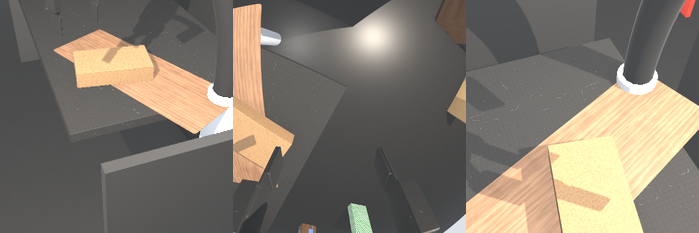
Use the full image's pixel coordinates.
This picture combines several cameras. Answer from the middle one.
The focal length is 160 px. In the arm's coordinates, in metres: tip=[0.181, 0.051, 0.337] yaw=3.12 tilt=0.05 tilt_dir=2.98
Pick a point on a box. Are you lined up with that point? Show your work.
Box: at (248, 130)
Where the gripper would land: (324, 90)
Gap right in the picture ≈ -0.188 m
Gap up in the picture ≈ -0.081 m
Picture right, in the arm's axes = (cos(yaw), sin(yaw)) = (cos(3.12), sin(3.12)) = (-1.000, 0.022)
Picture up, in the arm's axes = (-sin(yaw), cos(yaw)) = (-0.022, -1.000)
Move = gap right × picture right + gap up × picture up = -0.188 × (-1.000, 0.022) + (-0.081) × (-0.022, -1.000) = (0.190, 0.077) m
Goal = tip + move = (0.181, 0.051) + (0.190, 0.077) = (0.371, 0.128) m
Length of the move = √(0.190² + 0.077²) = 0.205 m
Lined up (within 0.02 m)? 0.205 ≥ 0.02, so no
